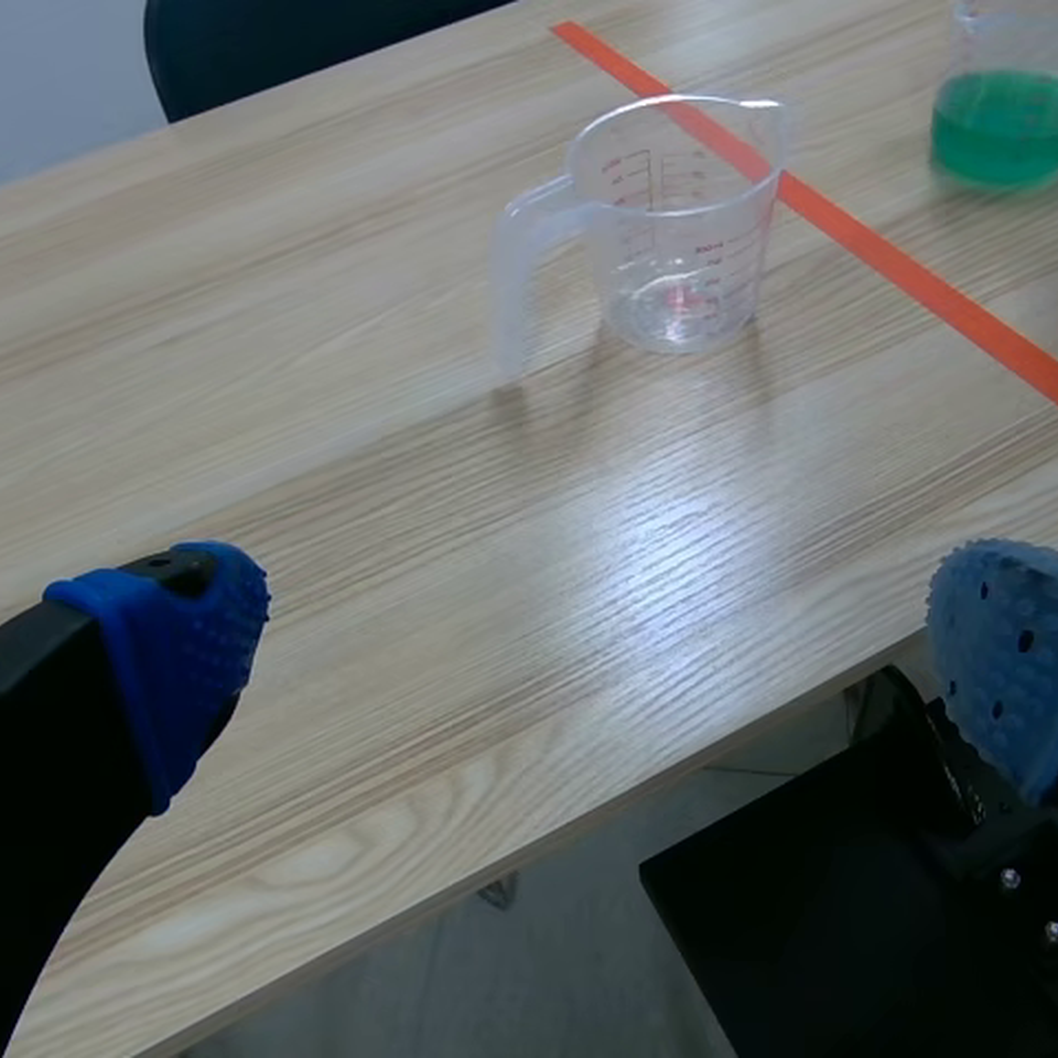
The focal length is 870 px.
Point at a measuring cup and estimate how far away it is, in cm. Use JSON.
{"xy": [666, 188], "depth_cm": 41.0}
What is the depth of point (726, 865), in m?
0.513
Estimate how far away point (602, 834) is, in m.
1.010
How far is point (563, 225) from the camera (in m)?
0.361
